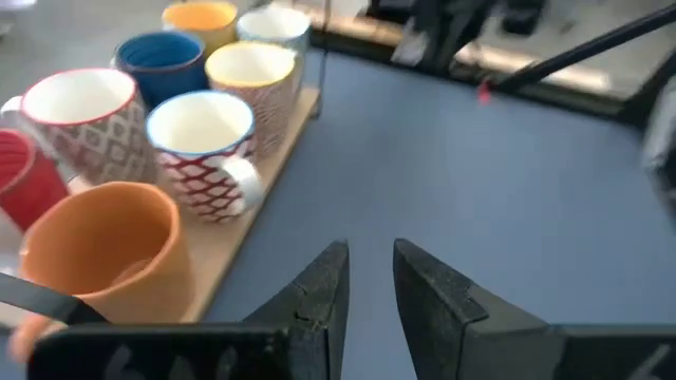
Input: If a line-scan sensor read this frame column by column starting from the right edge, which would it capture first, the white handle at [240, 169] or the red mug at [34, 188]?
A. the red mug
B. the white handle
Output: B. the white handle
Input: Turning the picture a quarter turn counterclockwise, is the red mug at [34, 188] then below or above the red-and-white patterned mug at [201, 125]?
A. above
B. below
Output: B. below
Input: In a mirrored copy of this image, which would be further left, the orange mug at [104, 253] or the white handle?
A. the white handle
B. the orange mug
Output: A. the white handle
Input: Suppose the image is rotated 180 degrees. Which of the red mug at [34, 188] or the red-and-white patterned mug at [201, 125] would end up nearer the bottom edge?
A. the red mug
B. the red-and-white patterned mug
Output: B. the red-and-white patterned mug
